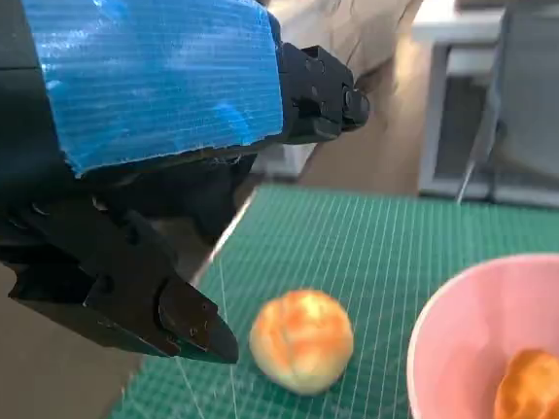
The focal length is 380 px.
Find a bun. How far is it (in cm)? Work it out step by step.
Pixel: (301, 339)
Edge pixels: (278, 383), (327, 293)
Apparent span = √((327 − 278)² + (383 − 293)²) = 102 px
True span ≈ 7.6 cm
Depth = focal length × true span / apparent span = 380 × 7.6 / 102 = 28.3 cm
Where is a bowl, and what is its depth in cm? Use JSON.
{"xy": [458, 339], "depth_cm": 24.1}
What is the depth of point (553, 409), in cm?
19.8
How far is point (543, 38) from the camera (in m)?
0.752
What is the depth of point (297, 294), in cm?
30.2
